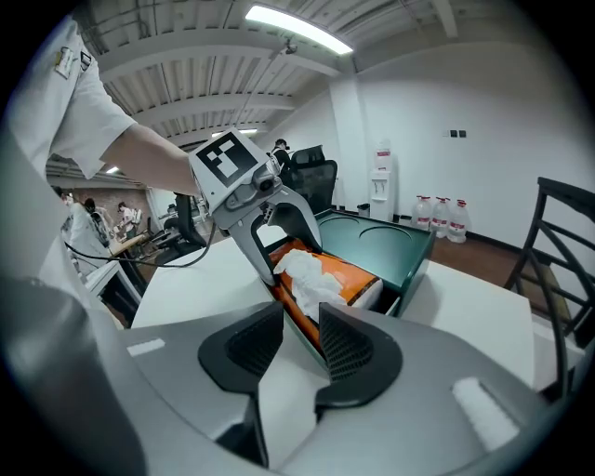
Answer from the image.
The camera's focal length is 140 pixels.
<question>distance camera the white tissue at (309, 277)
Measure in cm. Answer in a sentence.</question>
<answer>The distance from the camera to the white tissue at (309, 277) comes out to 14 cm.</answer>
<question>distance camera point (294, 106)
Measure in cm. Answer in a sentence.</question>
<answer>The distance from the camera to point (294, 106) comes out to 252 cm.</answer>
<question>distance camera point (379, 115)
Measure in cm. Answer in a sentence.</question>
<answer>The distance from the camera to point (379, 115) comes out to 149 cm.</answer>
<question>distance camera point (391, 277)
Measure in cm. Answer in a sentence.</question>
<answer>The distance from the camera to point (391, 277) comes out to 14 cm.</answer>
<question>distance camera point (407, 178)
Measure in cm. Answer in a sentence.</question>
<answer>The distance from the camera to point (407, 178) comes out to 162 cm.</answer>
